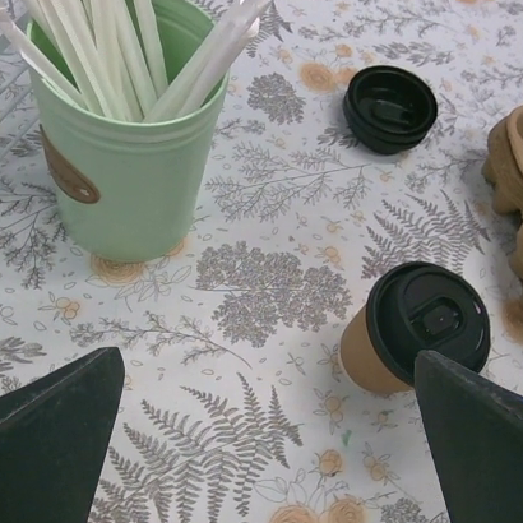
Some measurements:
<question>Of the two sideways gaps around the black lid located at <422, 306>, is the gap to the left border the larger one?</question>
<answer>yes</answer>
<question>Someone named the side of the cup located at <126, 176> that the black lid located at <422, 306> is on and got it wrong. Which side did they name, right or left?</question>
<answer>left</answer>
